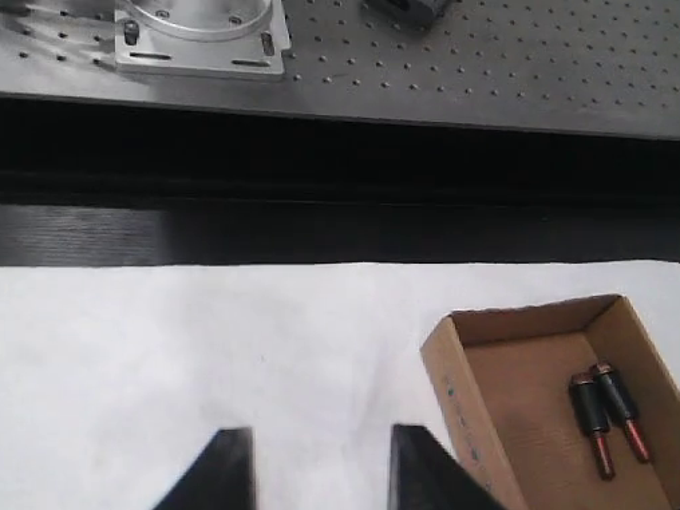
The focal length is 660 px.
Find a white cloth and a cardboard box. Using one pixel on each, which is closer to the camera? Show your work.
White cloth: pixel (54, 394), depth ≈ 40.7 cm
Cardboard box: pixel (499, 366), depth ≈ 48.3 cm
Compare the depths: 40.7 < 48.3
Closer to the camera: white cloth
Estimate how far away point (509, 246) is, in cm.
55.3
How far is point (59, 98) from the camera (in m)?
0.498
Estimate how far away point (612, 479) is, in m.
0.454
